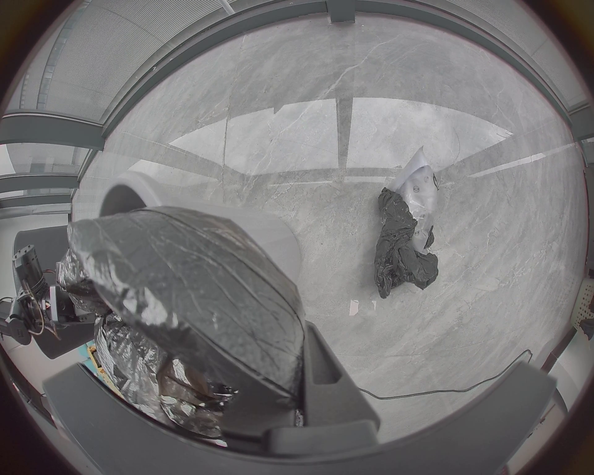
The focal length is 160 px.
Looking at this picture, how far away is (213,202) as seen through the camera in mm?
336

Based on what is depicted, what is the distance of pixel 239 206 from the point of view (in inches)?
12.61
